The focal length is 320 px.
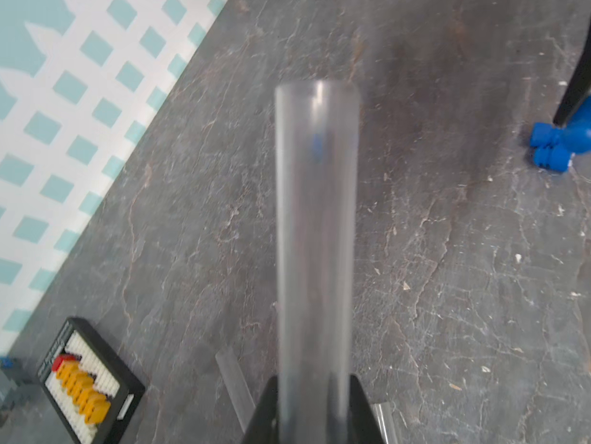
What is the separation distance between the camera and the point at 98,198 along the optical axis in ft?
1.658

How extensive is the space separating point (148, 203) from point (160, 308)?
0.137m

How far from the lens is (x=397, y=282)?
9.39 inches

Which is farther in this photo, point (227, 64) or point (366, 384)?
point (227, 64)

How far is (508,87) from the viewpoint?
248mm

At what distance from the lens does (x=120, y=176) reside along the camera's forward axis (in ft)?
1.551

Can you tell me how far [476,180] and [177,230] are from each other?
1.009 ft

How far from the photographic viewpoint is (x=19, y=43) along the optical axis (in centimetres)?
39.0

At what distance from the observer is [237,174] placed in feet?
1.185

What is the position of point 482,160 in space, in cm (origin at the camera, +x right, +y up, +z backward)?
(14.3, 4.4, -23.8)

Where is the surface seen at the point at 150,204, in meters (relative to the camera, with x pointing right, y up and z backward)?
(-0.182, 0.022, -0.416)

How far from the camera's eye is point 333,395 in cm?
6.8

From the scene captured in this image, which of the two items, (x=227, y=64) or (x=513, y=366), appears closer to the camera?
(x=513, y=366)

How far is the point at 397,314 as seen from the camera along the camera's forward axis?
23.1 centimetres

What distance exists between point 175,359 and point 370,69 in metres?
0.329

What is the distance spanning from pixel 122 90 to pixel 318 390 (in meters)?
0.535

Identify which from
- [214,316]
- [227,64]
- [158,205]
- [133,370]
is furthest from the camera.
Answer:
[227,64]

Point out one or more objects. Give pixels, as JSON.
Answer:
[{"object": "clear test tube", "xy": [316, 243]}]
